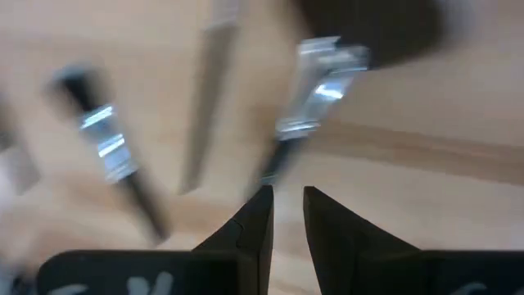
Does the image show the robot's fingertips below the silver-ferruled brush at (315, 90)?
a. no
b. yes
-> b. yes
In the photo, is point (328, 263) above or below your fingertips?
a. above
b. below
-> b. below
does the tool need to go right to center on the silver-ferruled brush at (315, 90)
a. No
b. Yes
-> b. Yes
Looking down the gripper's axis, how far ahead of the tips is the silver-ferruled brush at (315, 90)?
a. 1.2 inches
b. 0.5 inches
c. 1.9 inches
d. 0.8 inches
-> a. 1.2 inches
